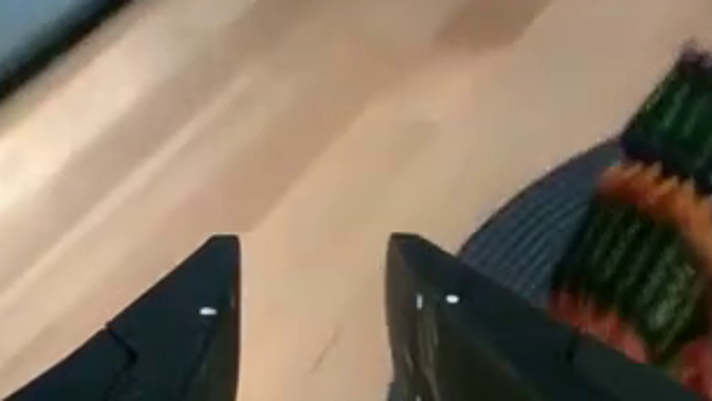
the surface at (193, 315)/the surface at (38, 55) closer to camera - The surface at (193, 315)
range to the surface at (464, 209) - 0.379 m
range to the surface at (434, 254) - 0.099 m
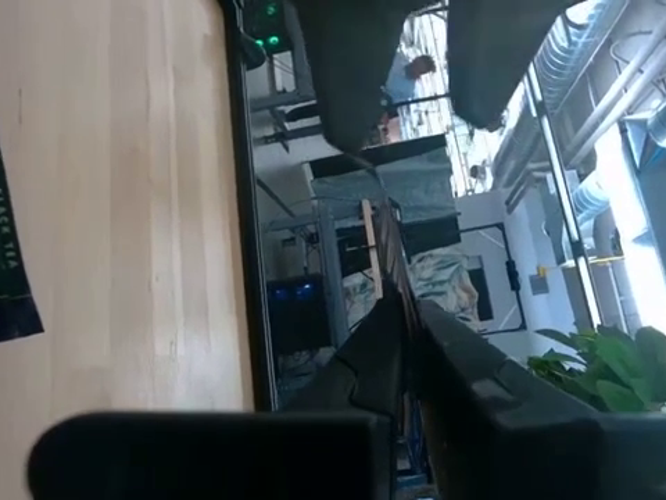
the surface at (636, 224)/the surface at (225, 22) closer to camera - The surface at (225, 22)
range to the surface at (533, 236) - 3.819 m
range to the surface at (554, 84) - 3.649 m
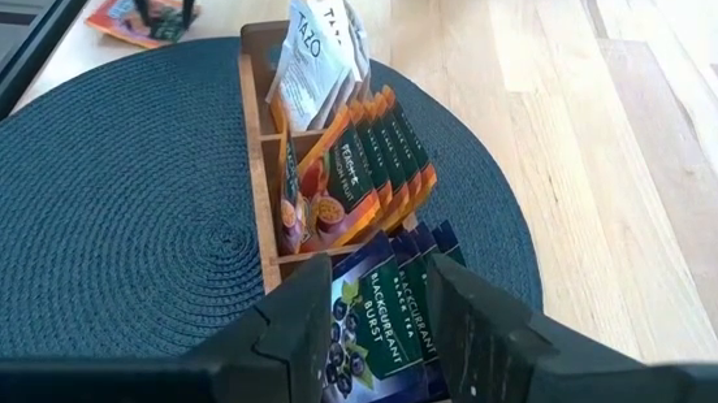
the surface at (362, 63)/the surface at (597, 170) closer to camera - The surface at (362, 63)
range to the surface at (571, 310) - 0.247 m
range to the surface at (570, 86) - 0.356 m
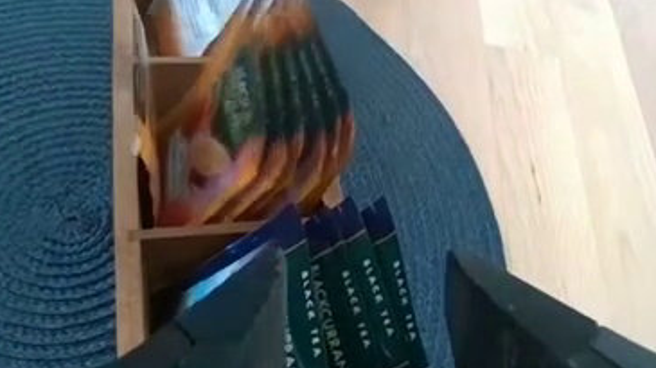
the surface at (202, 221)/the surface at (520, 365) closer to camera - The surface at (520, 365)
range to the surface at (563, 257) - 0.278 m
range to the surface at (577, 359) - 0.067 m
